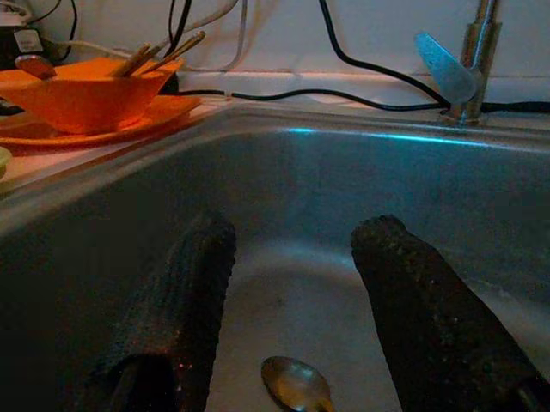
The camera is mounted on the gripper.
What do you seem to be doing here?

I seem to be reaching to pick up a spoon from the sink.

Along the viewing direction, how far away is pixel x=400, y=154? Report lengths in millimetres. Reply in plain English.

The camera sees pixel x=400, y=154 at a depth of 329 mm.

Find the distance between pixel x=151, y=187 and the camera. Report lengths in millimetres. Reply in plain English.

The scene depth at pixel x=151, y=187 is 300 mm.

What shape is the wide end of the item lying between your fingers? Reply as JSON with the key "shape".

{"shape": "oval"}

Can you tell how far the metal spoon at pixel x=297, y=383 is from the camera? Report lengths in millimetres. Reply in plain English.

From the lens, the metal spoon at pixel x=297, y=383 is about 297 mm away.

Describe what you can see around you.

My two dark, textured gripper fingers reach down into a metal sink, with a spoon lying on the bottom between them. Behind the sink are a metal tap and some black cables against a pale wall. To the left, an orange bowl holding utensils sits on an orange plate or tray.

